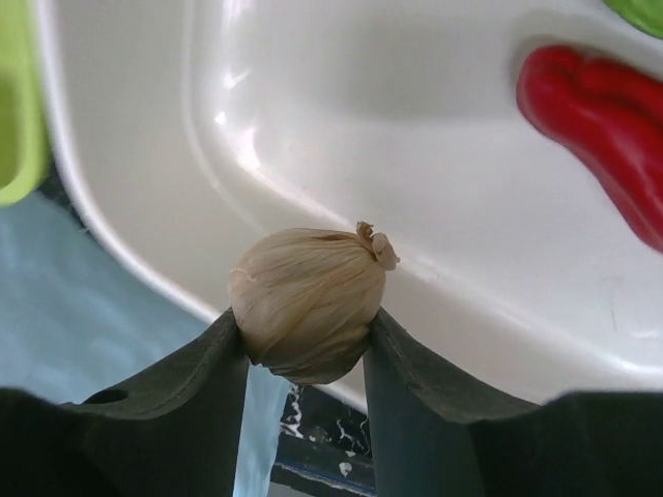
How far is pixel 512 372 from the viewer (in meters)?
0.24

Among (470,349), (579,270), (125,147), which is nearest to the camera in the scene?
(125,147)

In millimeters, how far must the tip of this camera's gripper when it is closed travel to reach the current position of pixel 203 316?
75

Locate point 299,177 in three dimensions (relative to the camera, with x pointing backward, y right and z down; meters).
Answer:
(-0.240, -0.017, -0.038)

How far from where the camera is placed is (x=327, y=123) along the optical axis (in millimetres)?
217

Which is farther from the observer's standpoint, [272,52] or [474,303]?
[474,303]

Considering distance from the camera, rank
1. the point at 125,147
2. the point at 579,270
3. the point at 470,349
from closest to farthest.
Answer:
the point at 125,147 → the point at 579,270 → the point at 470,349

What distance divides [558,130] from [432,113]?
0.06m

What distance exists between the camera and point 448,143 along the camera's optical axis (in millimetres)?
204

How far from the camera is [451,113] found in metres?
0.20

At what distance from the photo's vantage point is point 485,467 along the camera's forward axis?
1.93 inches

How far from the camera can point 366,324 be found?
0.394 ft

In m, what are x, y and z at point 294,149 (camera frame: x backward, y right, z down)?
(-0.231, -0.019, -0.051)

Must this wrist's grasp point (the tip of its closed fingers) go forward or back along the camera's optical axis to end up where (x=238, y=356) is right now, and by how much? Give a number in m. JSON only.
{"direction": "back", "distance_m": 0.042}

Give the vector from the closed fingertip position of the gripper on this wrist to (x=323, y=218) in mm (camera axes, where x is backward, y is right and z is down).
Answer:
(-100, 10, -35)

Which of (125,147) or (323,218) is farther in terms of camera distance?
(323,218)

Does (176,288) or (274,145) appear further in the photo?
(274,145)

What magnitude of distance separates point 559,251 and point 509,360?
0.07m

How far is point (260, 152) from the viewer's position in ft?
0.78

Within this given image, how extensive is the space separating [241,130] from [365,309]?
5.86 inches

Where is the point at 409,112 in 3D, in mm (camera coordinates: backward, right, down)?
(-201, 34, -60)

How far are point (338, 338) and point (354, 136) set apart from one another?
127 mm

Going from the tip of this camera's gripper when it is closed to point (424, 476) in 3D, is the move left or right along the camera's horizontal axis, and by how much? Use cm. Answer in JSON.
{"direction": "right", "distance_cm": 2.7}

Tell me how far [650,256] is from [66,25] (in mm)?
252

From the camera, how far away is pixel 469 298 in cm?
25.3

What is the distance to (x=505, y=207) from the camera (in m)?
0.21

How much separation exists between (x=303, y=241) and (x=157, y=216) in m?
0.12
